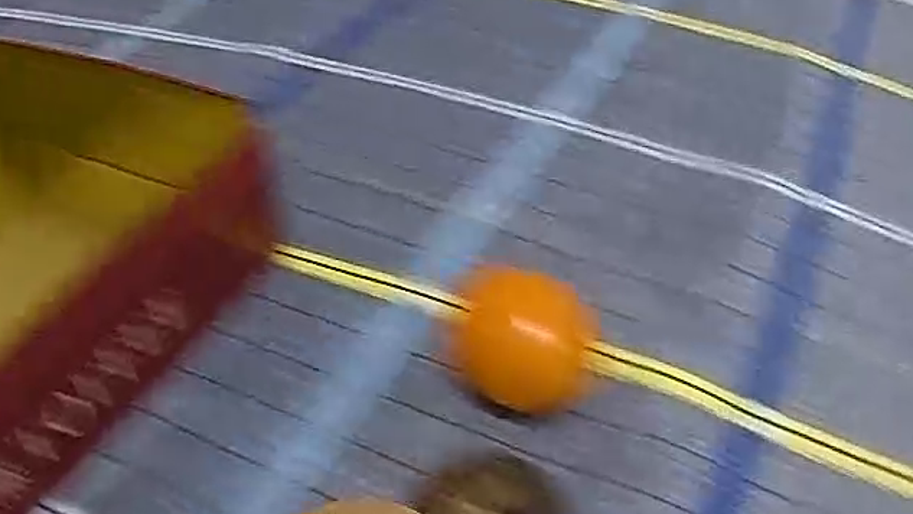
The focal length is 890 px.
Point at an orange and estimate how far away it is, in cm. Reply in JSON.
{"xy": [527, 331], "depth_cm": 20.9}
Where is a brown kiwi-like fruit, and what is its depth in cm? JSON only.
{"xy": [495, 494], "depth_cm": 18.1}
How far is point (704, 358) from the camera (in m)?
0.233
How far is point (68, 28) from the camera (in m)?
0.418
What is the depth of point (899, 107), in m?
0.316
